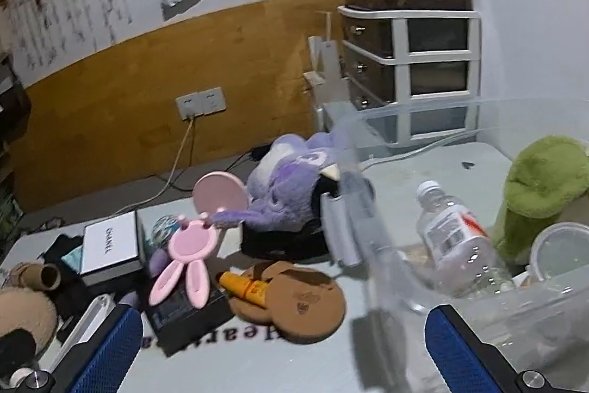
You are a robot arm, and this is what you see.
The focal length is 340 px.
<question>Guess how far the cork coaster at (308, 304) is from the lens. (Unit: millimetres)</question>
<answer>about 382 millimetres</answer>
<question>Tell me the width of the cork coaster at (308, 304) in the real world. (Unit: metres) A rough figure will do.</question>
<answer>about 0.09 metres</answer>
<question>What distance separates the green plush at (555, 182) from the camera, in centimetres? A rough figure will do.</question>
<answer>about 25 centimetres</answer>
